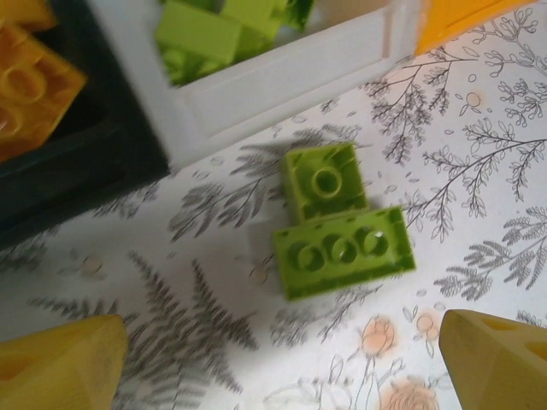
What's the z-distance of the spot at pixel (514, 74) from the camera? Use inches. About 7.9 inches
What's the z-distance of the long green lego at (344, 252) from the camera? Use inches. About 6.1 inches
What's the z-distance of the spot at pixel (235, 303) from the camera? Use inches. About 6.0 inches
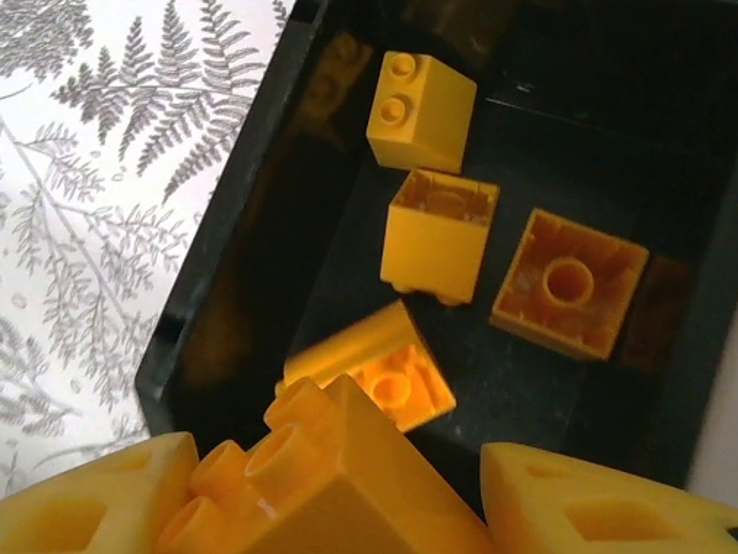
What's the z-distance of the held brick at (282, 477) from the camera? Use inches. About 2.7 inches
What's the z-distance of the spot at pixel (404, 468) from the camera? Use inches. About 3.2 inches
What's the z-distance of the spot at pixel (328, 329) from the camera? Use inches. About 8.2 inches
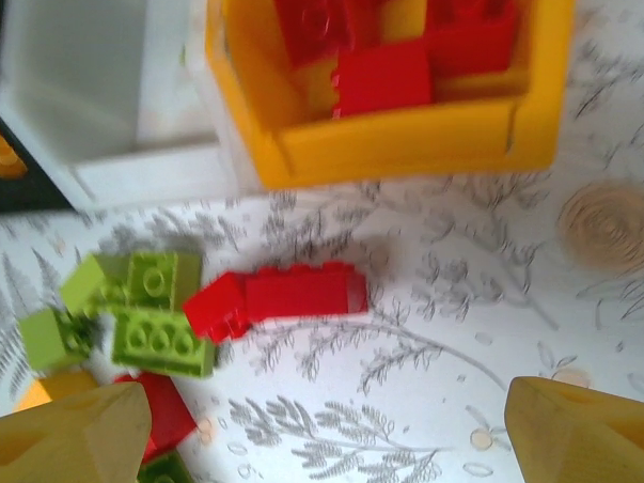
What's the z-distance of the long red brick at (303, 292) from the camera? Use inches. About 7.0 inches
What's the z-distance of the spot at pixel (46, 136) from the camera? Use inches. About 8.2 inches
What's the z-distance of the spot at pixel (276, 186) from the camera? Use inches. About 7.4 inches
